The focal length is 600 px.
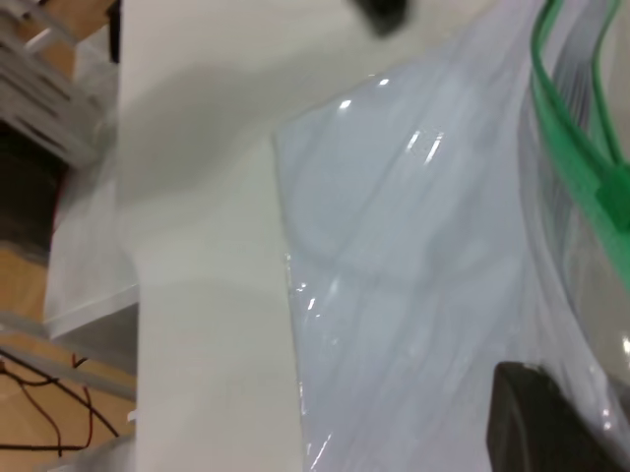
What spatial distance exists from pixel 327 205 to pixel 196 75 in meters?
0.202

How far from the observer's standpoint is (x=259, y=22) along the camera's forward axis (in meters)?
0.464

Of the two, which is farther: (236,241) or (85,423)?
(85,423)

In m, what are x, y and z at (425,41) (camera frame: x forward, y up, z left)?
(0.364, 0.121, -0.070)

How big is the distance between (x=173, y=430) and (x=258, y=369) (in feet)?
0.205

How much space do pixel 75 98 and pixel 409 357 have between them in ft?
3.698

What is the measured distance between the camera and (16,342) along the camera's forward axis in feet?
3.342

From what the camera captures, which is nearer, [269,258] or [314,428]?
[314,428]

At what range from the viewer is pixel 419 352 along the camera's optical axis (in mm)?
273

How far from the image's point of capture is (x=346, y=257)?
318 millimetres

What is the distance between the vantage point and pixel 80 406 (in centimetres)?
147.0

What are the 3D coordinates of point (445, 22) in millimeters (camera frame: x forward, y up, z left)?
(362, 132, -81)

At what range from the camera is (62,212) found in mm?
1113

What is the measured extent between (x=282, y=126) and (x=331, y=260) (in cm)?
12.1

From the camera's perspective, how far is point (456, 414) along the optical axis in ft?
0.842

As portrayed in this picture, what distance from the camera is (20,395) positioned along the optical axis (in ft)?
5.275

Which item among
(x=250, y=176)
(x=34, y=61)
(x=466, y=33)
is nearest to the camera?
(x=466, y=33)

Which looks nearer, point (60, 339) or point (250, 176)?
point (250, 176)

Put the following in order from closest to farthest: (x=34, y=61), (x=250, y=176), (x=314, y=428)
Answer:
1. (x=314, y=428)
2. (x=250, y=176)
3. (x=34, y=61)

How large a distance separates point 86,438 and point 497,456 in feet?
4.844

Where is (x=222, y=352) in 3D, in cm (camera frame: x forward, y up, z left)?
(34.7, -6.5, 5.0)

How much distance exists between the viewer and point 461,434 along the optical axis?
253 millimetres

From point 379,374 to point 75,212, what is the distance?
93.7 centimetres
